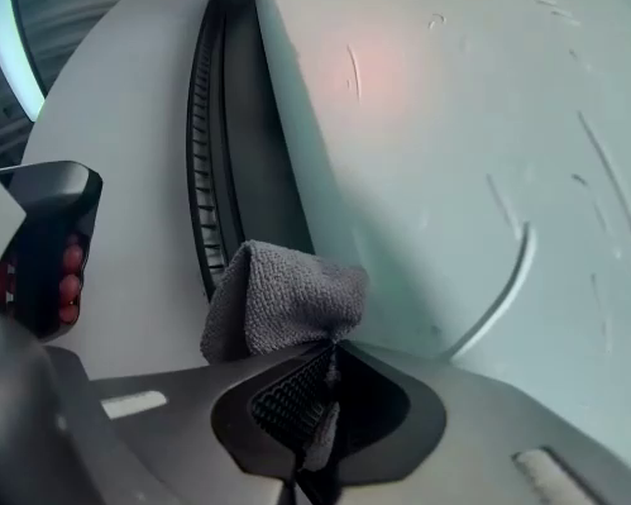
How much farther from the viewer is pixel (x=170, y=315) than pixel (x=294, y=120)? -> 1.3 inches.
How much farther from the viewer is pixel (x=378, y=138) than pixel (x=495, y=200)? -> 1.6 inches.
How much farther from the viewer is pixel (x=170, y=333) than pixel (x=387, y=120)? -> 4.1 inches.
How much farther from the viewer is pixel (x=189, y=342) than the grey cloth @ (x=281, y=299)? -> 4.1 inches.
